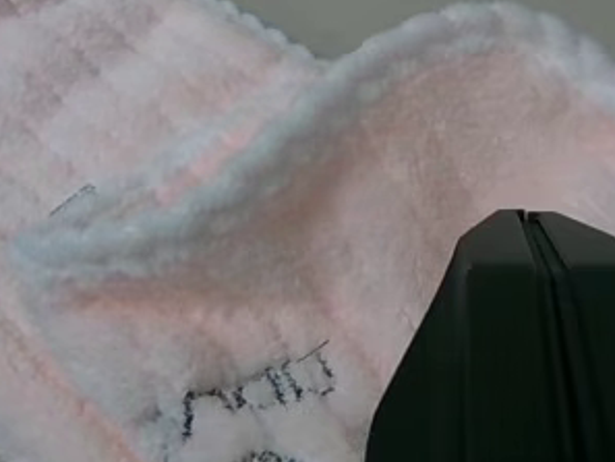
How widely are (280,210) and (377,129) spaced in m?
0.018

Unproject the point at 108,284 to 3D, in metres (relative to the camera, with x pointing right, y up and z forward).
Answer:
(-0.028, -0.008, 0.126)

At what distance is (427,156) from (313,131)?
0.017 meters

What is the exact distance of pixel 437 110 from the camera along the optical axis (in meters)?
0.115

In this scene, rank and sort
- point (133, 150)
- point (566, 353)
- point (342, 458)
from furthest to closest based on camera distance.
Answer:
1. point (133, 150)
2. point (342, 458)
3. point (566, 353)

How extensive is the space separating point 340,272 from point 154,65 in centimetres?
8.6

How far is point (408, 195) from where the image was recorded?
0.381ft

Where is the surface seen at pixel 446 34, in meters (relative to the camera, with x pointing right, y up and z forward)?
(0.020, 0.028, 0.113)

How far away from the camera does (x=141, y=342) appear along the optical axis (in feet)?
0.411

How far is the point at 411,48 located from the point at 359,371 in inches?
1.80

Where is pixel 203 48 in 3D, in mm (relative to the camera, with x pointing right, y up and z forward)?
(-22, 40, 183)

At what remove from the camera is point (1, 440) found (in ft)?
0.475

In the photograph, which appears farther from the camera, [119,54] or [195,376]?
[119,54]

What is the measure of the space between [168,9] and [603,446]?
0.158 meters

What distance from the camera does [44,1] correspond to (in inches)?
7.73

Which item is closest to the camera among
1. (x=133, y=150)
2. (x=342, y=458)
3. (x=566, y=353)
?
(x=566, y=353)

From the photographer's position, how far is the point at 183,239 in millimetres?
119

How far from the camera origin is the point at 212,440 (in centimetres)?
12.0

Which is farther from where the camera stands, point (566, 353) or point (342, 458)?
point (342, 458)

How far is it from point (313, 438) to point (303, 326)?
0.050 ft

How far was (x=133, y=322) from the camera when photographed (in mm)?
127

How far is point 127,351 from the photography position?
12.6 centimetres
